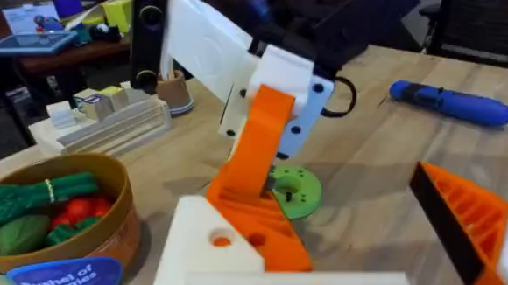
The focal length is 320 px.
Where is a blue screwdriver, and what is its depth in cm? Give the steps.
Location: (483, 110)
Opposite edges: (454, 117), (461, 93)
Size in pixels = √((461 − 454)² + (117 − 93)²) = 25 px
Physical size ≈ 4.4 cm
Distance = focal length × physical size / size in pixels = 320 × 4.4 / 25 = 56.3 cm
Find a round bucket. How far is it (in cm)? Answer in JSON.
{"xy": [67, 274], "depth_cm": 26.5}
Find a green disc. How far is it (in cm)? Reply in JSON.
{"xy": [296, 188], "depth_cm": 42.5}
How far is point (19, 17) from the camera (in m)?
1.45
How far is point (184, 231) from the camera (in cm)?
10.8
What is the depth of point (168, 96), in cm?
59.5
